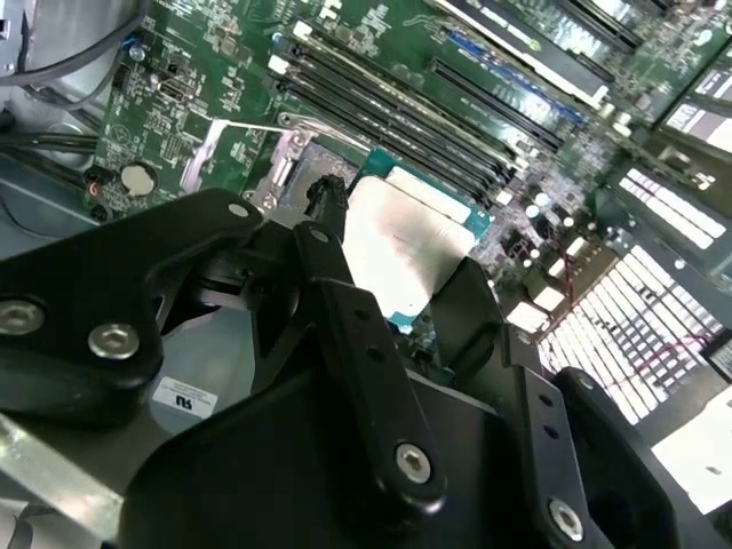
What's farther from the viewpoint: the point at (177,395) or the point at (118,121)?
The point at (118,121)
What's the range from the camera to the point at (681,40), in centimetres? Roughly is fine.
24 centimeters
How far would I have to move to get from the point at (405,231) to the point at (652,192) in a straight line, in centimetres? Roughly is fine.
17 centimeters
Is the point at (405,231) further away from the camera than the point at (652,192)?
Nope
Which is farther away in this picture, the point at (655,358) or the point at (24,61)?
The point at (24,61)
